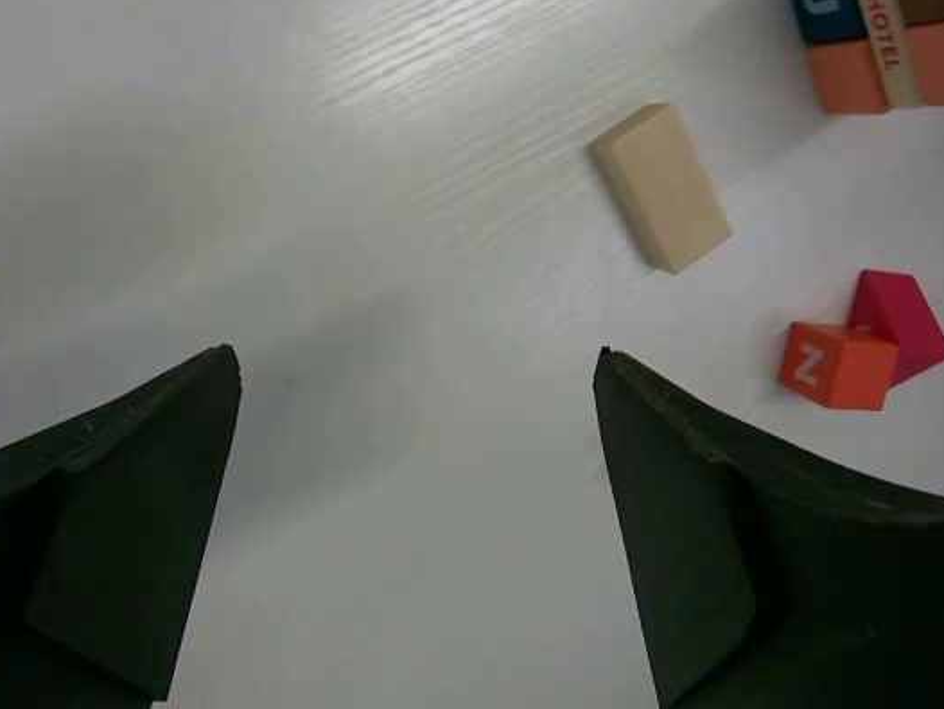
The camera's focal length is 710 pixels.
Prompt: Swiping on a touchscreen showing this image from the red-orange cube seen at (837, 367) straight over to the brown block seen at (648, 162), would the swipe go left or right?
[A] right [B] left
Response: B

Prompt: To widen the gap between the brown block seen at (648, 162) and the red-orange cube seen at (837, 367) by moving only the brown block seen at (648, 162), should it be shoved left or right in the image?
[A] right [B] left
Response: B

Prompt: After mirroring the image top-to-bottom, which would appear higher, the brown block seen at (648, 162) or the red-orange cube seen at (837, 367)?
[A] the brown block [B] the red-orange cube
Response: B

